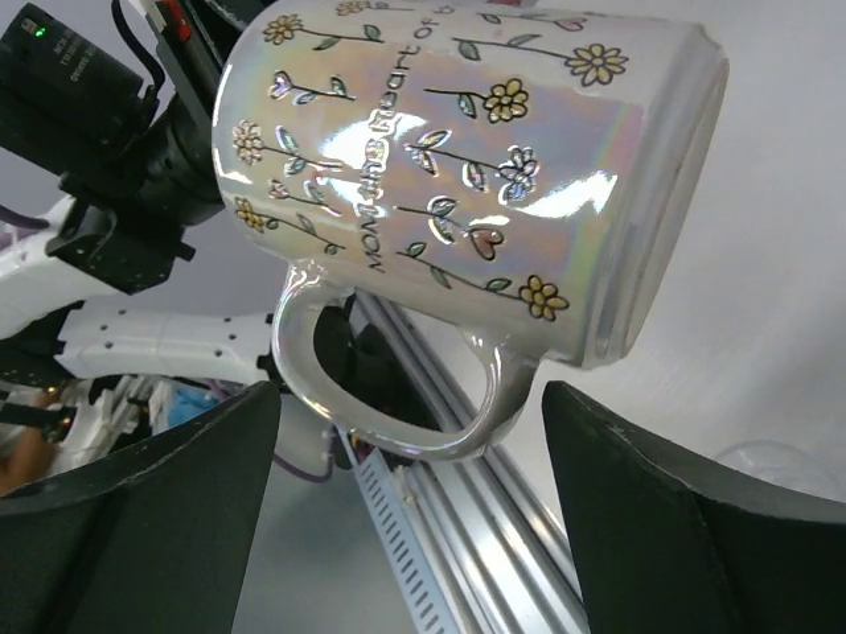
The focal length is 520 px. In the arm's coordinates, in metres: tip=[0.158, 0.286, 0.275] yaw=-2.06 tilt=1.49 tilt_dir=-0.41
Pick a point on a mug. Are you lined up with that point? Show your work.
Mug: pixel (483, 165)
Where the gripper would land, going straight down: (711, 531)
Offset right in the image ≈ 0.054 m (measured parallel to the ground, though from here the point appears left of the landing spot)
Offset up in the image ≈ 0.023 m
Image right, in the arm's axes = (cos(yaw), sin(yaw)) = (cos(-2.06), sin(-2.06)) = (-0.470, -0.883)
Image up, in the arm's axes = (-sin(yaw), cos(yaw)) = (0.883, -0.470)
Move = offset right · image right + offset up · image up = 0.054 · (-0.470, -0.883) + 0.023 · (0.883, -0.470) = (-0.005, -0.058) m
Target = tip + move = (0.158, 0.286) + (-0.005, -0.058) = (0.153, 0.228) m
Distance to move = √((-0.005)² + (-0.058)²) = 0.058 m
Lined up (within 0.02 m)? 0.058 ≥ 0.02, so no
